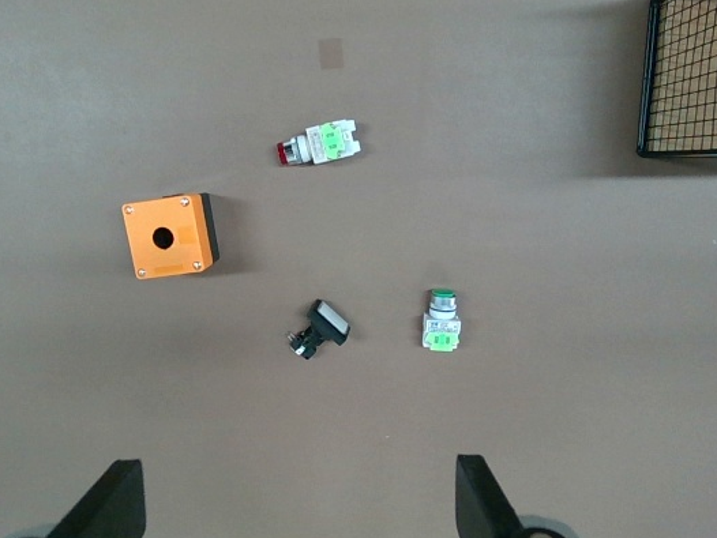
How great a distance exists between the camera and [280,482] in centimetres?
64.1

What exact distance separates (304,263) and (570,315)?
0.302m

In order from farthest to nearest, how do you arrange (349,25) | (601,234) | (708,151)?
(601,234) > (349,25) > (708,151)

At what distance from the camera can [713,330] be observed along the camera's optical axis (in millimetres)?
603

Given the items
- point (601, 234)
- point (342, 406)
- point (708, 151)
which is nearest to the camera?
point (708, 151)

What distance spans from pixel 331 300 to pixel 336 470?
21.3 centimetres

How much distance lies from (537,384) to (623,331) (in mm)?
112

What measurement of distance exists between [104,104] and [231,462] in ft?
1.430

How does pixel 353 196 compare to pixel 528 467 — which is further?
pixel 528 467

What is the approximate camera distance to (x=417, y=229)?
57.9cm

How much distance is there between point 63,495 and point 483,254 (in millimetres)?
592

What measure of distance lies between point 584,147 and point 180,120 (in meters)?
0.427

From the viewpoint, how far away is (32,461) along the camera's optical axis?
63.4 centimetres

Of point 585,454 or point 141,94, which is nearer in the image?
point 141,94

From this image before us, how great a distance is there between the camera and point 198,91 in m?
0.547

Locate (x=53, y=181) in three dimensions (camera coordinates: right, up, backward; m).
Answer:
(-0.336, 0.096, -0.565)

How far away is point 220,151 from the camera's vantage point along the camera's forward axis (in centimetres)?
56.0

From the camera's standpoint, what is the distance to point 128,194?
0.568m

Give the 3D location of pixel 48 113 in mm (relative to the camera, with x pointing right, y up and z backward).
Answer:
(-334, 167, -550)

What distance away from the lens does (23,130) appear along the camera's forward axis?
1.815ft

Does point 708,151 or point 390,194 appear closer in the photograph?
point 708,151

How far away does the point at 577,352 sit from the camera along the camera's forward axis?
0.608 meters

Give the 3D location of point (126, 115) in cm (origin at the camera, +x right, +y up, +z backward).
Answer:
(-24.8, 16.5, -55.1)
